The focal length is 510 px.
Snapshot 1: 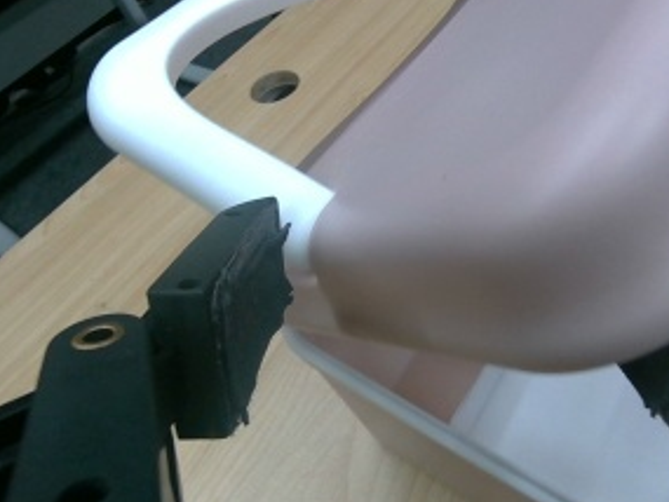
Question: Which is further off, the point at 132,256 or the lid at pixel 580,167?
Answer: the point at 132,256

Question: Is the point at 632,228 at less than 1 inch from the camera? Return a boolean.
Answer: false

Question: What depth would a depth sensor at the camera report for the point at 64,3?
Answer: roughly 65.1 inches

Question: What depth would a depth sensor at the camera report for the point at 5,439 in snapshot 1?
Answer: roughly 2.8 inches

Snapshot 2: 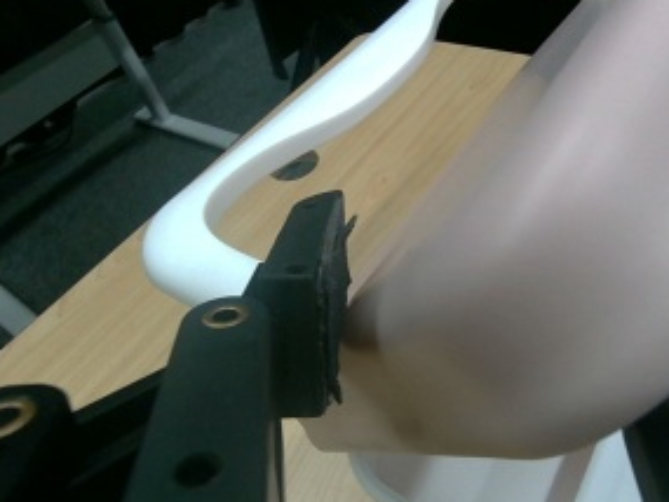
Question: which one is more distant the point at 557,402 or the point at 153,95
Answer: the point at 153,95

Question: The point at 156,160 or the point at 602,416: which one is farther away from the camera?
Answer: the point at 156,160

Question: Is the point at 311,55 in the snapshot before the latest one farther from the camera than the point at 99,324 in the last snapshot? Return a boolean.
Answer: true

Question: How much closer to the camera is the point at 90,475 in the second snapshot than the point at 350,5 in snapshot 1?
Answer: 19.3 inches

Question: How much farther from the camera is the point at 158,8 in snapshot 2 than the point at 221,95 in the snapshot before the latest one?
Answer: 65.1 inches

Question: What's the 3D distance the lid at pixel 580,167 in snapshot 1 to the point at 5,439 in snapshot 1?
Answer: roughly 3.1 inches

